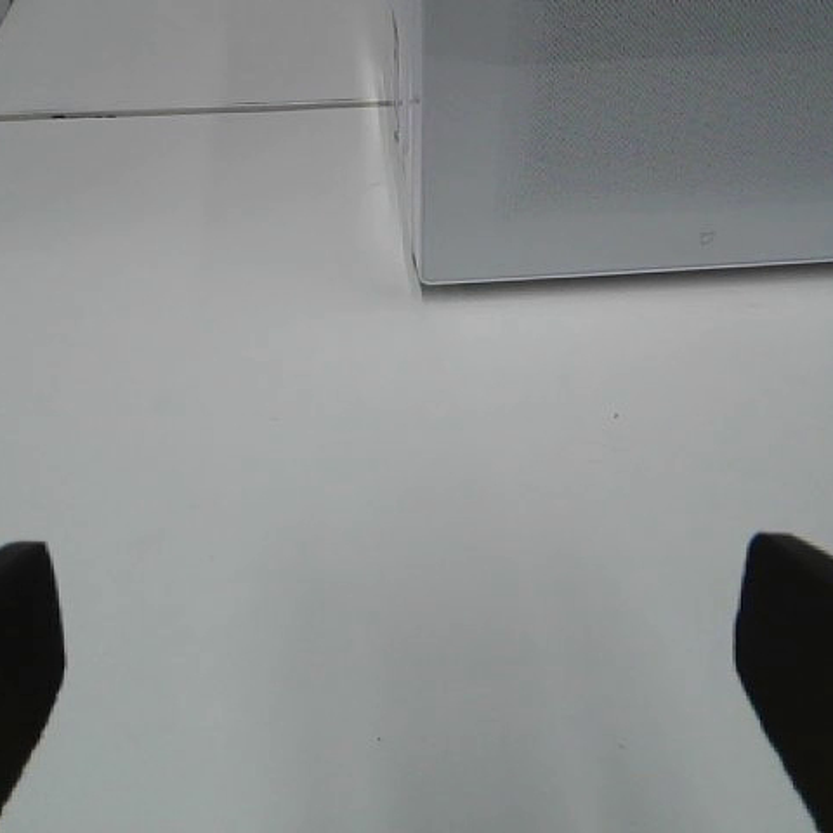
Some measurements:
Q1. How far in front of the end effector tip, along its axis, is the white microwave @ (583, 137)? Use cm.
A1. Roughly 36.5 centimeters.

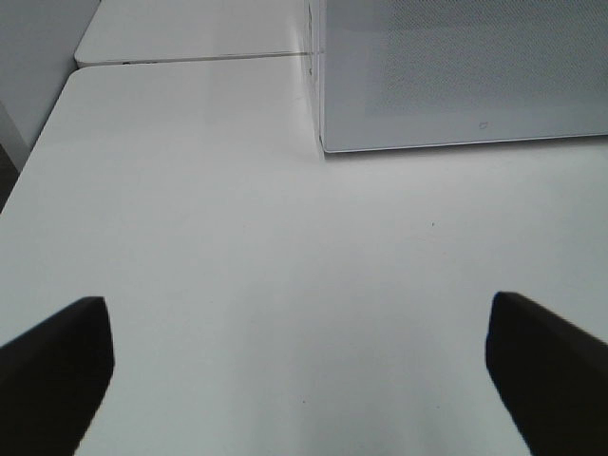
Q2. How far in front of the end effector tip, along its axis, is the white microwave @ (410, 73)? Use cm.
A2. Roughly 36.2 centimeters.

